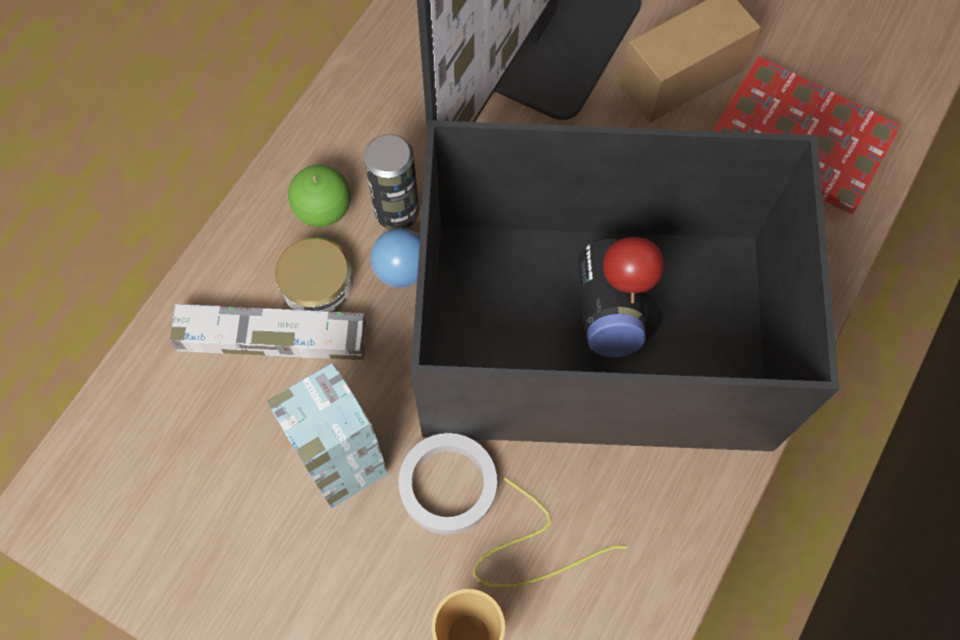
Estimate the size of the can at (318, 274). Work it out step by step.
Actual span: about 8.6 cm
Edge pixels: (275, 274), (352, 274)
Span in the image = 352 - 275 = 77 px
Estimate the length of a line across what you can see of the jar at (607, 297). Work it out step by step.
Actual span: about 6.0 cm
Edge pixels: (582, 300), (641, 294)
Span in the image = sqrt((641 - 582)^2 + (300 - 294)^2) = 59 px
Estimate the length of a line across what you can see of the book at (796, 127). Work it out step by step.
Actual span: about 18.9 cm
Edge pixels: (735, 94), (876, 170)
Span in the image = sqrt((876 - 735)^2 + (170 - 94)^2) = 160 px
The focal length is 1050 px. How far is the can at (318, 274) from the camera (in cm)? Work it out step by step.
Distance from the camera = focal length * actual span / span in the image = 1050 * 8.6 / 77 = 117.3 cm
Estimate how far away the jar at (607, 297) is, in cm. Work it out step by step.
Distance from the camera = focal length * actual span / span in the image = 1050 * 6.0 / 59 = 106.8 cm
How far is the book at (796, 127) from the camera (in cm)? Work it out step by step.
Distance from the camera = focal length * actual span / span in the image = 1050 * 18.9 / 160 = 124.0 cm
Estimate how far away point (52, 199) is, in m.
2.173
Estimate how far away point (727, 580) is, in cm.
189.7
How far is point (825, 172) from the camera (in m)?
1.242
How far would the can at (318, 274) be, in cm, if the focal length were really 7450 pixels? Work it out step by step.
Distance from the camera = focal length * actual span / span in the image = 7450 * 8.6 / 77 = 832.1 cm
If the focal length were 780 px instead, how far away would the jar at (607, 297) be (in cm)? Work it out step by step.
Distance from the camera = focal length * actual span / span in the image = 780 * 6.0 / 59 = 79.3 cm
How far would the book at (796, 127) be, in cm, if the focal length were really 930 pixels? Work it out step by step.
Distance from the camera = focal length * actual span / span in the image = 930 * 18.9 / 160 = 109.9 cm
